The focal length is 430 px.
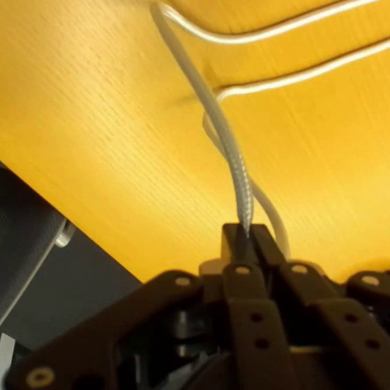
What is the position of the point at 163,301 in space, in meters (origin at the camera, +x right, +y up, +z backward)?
(-0.008, -0.027, -0.110)

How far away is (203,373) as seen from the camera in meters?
0.090

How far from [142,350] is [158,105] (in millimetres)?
268

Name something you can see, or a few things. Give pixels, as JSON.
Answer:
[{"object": "held rope", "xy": [225, 127]}]

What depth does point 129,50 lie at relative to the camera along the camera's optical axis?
12.23 inches

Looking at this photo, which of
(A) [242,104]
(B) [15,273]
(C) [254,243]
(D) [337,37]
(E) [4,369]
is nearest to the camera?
(C) [254,243]

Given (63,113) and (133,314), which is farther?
(63,113)

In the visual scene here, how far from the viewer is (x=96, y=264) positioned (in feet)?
6.398

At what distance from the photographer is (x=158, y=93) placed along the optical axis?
33.8cm

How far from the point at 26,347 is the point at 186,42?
96.95 inches

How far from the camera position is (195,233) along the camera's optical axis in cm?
46.5

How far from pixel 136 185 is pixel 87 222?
7.2 cm

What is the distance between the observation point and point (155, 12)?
293mm

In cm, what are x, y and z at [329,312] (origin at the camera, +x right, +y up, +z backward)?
(3.1, -2.7, -10.2)

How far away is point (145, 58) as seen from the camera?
31.6 centimetres

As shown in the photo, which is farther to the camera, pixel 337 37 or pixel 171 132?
pixel 171 132

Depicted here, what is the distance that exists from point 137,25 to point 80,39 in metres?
0.042

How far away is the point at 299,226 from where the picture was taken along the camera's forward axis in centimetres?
47.7
